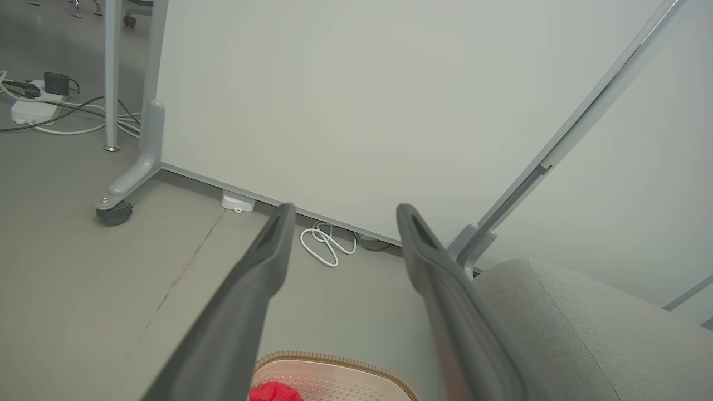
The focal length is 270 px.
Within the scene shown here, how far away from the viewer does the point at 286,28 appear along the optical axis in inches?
22.04

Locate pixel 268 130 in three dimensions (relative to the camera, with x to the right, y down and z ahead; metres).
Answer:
(-0.222, -0.156, 0.679)

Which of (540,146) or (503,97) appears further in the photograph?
(540,146)

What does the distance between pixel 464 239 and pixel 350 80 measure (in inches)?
24.55

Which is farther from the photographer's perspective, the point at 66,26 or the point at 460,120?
the point at 66,26

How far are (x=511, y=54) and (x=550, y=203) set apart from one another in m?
0.486

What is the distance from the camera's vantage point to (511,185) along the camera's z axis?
0.797 m

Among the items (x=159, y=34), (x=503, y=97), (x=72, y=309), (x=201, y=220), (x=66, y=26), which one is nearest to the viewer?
(x=72, y=309)

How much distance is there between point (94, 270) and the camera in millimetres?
503

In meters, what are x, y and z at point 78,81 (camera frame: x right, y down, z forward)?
(-1.064, -0.427, 0.976)

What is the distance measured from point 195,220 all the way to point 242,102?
13.09 inches

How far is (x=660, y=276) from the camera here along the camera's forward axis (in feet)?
3.439

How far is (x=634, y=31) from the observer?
582mm

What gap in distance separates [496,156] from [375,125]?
0.350 meters

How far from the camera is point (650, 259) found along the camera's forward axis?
0.989 m

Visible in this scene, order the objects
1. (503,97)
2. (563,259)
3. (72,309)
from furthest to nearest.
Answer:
(563,259), (503,97), (72,309)

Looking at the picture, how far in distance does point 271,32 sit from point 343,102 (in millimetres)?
209

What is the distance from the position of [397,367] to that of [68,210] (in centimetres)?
82.3

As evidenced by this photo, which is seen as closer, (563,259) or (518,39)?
(518,39)

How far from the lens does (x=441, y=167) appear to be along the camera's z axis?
2.479 feet

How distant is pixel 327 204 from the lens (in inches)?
31.83

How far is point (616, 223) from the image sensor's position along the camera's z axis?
34.75 inches

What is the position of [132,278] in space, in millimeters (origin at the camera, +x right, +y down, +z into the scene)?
(-446, 172, 525)
